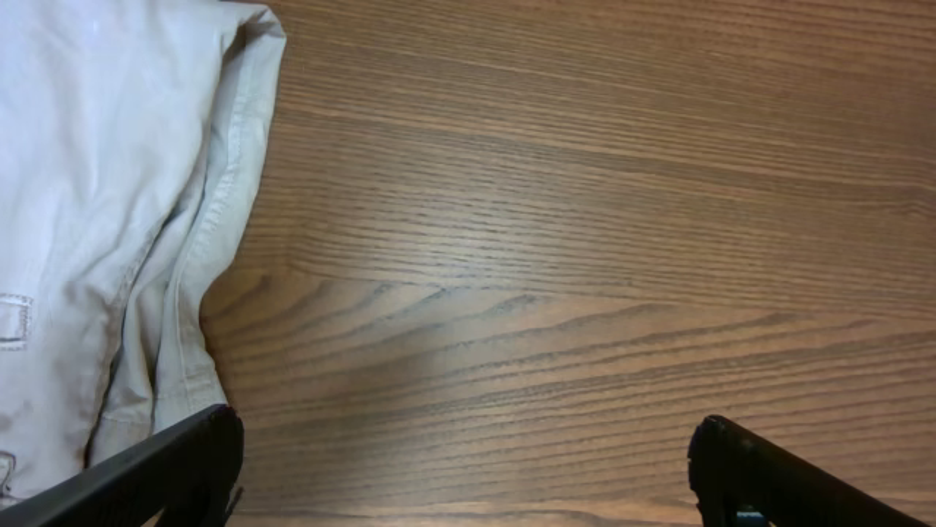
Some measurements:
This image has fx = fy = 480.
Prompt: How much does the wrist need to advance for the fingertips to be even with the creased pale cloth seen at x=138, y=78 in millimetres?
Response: about 136 mm

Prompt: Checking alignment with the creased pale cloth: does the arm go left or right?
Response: left

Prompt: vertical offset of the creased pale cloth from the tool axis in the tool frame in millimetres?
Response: up by 56 mm

